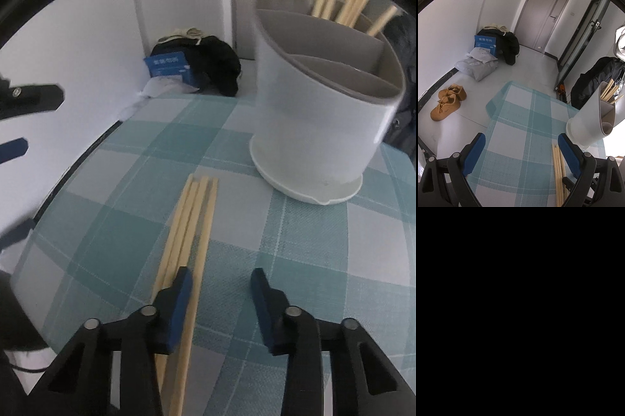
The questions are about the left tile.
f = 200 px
**Question:** Find the depth of the surface at 289,194. Use centimetres.
**Answer:** It's about 14.9 cm away.

**Question:** Estimate the distance that separates the teal checked tablecloth @ 306,230 and the white divided utensil holder @ 322,106. Use centimetres.
**Answer:** They're about 9.3 cm apart.

**Question:** How far is the surface at 208,90 from the surface at 120,139? Use centimetres.
**Answer:** It comes to 121.5 cm.

**Question:** Can you tell me whether the white divided utensil holder @ 322,106 or the teal checked tablecloth @ 306,230 is closer to the camera?
**Answer:** That would be the white divided utensil holder.

